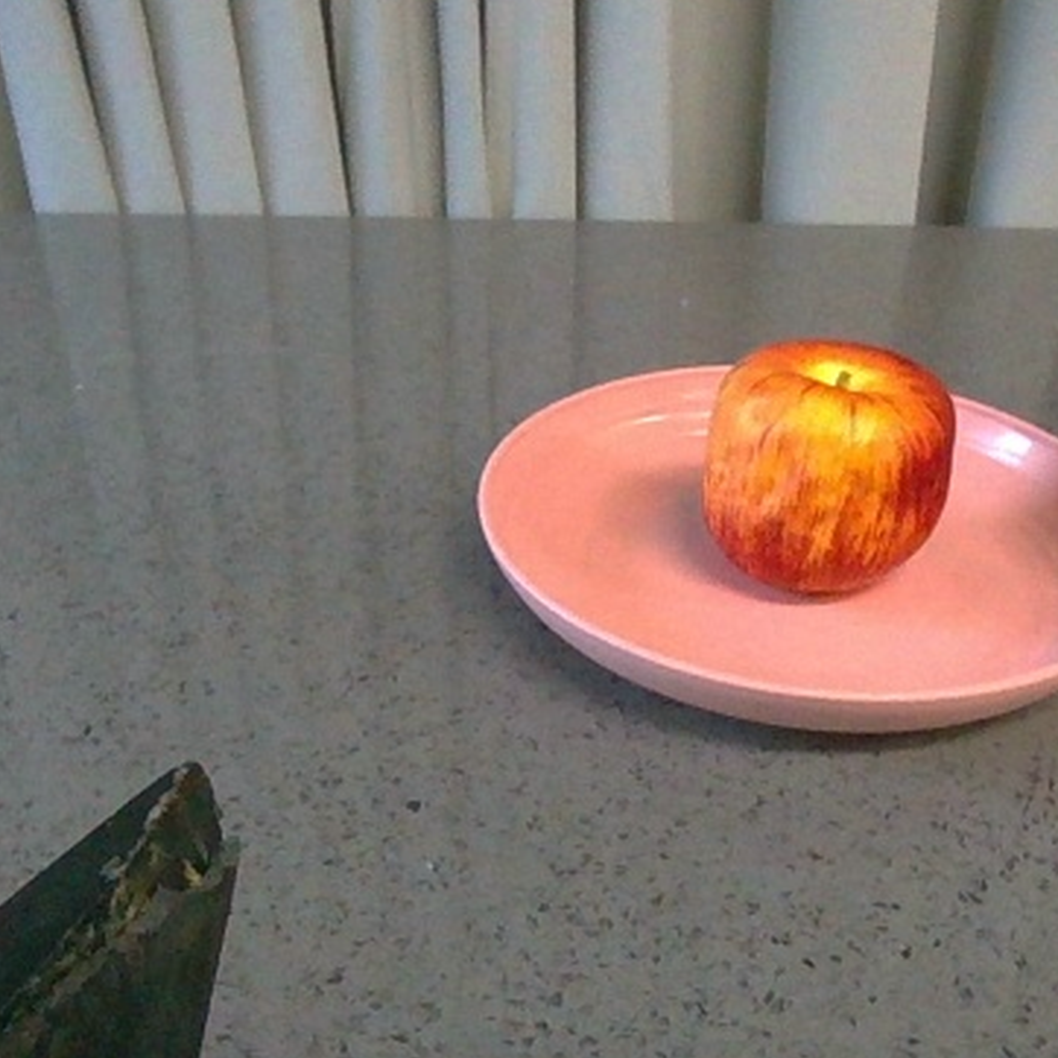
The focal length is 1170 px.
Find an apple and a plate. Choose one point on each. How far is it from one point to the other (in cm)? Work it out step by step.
Apple: at (828, 469), depth ≈ 29.9 cm
Plate: at (995, 621), depth ≈ 32.7 cm
Offset across the image ≈ 6.7 cm
Depth offset = 32.7 - 29.9 = 2.8 cm
Distance = sqrt(offset across the image^2 + depth offset^2) = sqrt(6.7^2 + 2.8^2) = 7.3 cm
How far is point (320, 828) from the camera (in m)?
0.258
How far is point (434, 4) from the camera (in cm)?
65.9
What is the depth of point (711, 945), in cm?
23.0
